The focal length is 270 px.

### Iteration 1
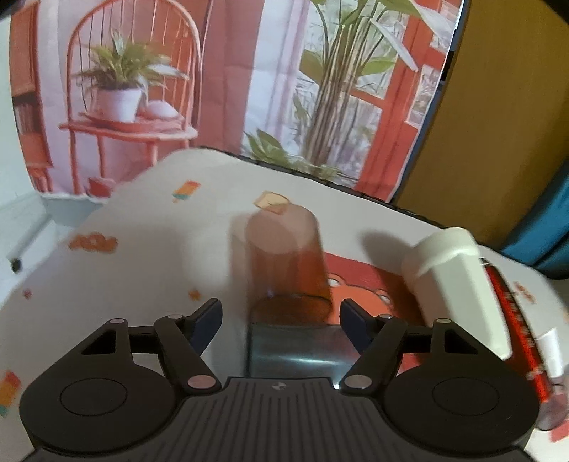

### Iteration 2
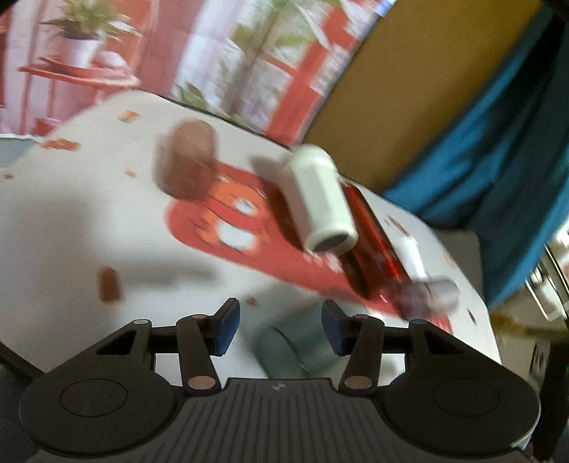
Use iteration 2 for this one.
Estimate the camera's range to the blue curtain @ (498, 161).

414 millimeters

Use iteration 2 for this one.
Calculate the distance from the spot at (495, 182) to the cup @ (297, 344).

562 millimeters

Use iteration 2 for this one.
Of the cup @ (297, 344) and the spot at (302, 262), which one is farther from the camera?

the spot at (302, 262)

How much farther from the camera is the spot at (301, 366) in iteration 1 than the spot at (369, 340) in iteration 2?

47 millimeters

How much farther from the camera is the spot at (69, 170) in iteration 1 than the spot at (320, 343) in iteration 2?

362 millimeters

